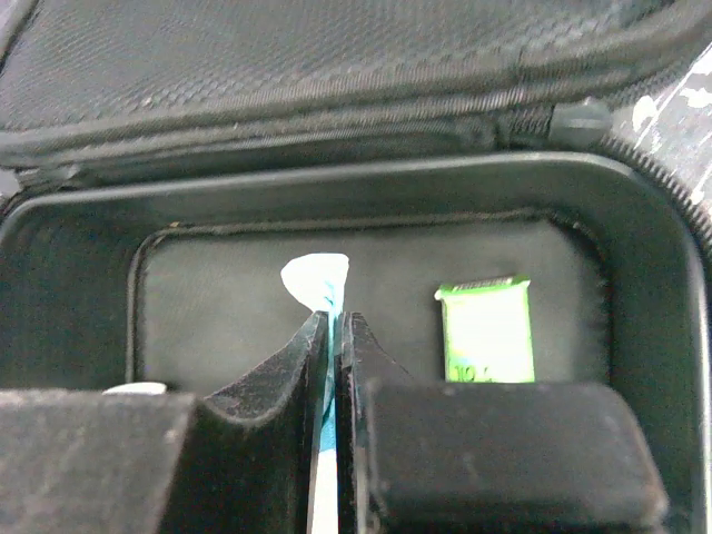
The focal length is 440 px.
extra camera distance the spot at (56, 213) compared to the spot at (191, 98) ... 0.049 meters
depth to the green sachet located at (484, 330) ... 0.164 meters
less depth (the spot at (612, 204) vs the spot at (244, 371)) ... the spot at (612, 204)
farther object (the spot at (144, 349) | the spot at (266, 81)) ... the spot at (144, 349)
